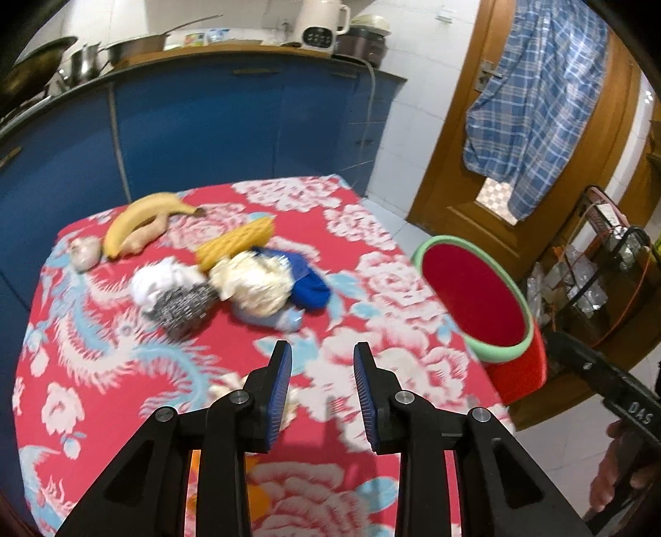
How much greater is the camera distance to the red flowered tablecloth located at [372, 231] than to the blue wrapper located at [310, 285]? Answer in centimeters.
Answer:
12.0 centimeters
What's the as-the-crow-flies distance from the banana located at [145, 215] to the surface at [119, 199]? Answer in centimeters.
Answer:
25.0 centimeters
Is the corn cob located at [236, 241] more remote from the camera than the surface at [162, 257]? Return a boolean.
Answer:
false
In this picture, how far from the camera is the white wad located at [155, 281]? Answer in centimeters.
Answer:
20.6 centimeters
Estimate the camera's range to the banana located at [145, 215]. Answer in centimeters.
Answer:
29.2 centimeters
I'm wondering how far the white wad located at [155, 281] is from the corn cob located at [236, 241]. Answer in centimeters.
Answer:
9.0 centimeters
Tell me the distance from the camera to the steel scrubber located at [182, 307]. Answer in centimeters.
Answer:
19.8 centimeters
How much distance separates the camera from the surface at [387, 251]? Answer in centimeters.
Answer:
34.7 centimeters
